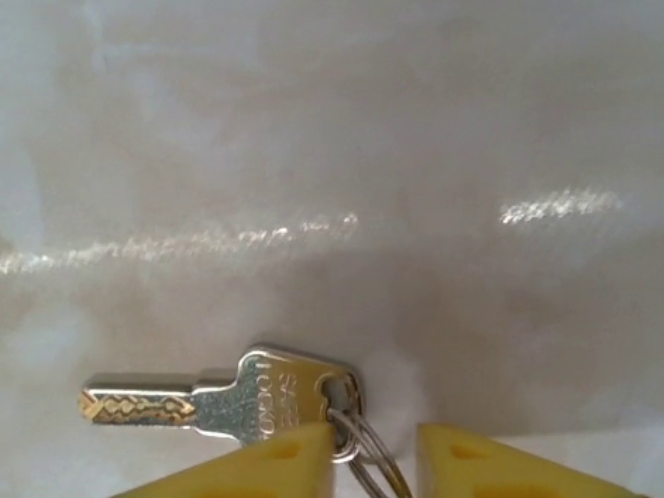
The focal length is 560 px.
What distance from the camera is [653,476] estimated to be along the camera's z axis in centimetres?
9.5

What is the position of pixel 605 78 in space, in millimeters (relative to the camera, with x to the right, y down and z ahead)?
(42, -26, 82)

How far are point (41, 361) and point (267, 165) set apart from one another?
0.190 ft

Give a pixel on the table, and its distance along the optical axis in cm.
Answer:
[388,65], 8.6 cm

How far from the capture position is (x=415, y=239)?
0.301ft

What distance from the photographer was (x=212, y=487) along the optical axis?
72 millimetres

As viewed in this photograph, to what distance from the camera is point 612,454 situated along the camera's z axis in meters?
0.095

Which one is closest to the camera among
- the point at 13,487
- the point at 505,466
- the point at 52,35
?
the point at 505,466

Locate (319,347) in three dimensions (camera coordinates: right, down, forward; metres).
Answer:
(-0.002, 0.017, 0.099)

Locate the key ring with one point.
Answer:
(377, 459)

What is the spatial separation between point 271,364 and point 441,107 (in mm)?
53

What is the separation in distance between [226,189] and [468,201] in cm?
4.0

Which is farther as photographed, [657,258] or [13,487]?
[13,487]

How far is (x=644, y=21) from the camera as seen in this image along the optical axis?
0.259 feet

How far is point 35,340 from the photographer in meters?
0.107

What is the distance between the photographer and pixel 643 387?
0.300ft

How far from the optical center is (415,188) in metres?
0.090

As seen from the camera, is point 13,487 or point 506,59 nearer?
point 506,59

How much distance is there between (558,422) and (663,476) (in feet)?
0.070
